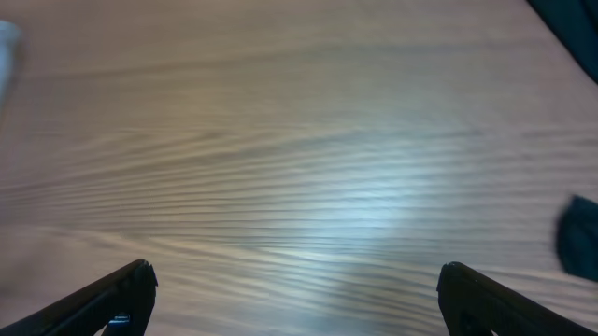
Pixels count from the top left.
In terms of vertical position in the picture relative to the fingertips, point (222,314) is further down.
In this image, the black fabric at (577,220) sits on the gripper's right.
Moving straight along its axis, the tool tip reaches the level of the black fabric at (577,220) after 128 millimeters.
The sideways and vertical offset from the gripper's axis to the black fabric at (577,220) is 222 millimeters to the right and 66 millimeters down.
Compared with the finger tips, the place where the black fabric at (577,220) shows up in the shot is higher.
